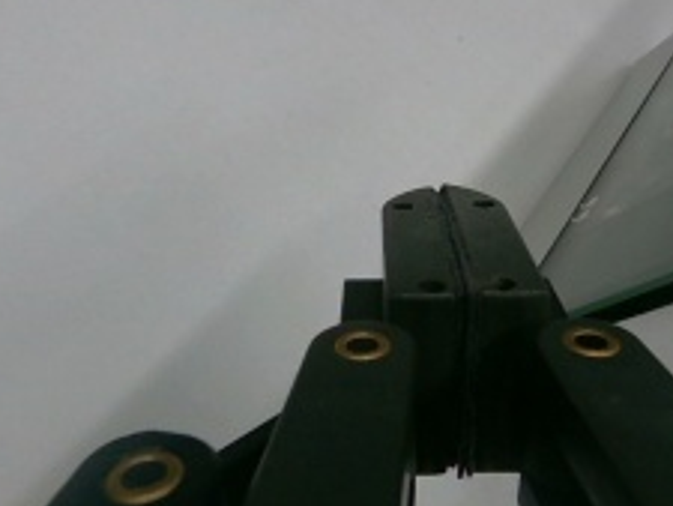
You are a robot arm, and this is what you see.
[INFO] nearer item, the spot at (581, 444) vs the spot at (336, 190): The spot at (581, 444).
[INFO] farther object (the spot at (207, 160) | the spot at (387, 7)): The spot at (387, 7).
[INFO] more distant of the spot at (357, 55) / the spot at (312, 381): The spot at (357, 55).
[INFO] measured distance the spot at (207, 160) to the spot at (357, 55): 6cm.
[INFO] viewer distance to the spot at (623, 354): 7cm.
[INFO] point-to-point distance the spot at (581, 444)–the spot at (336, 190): 13cm.
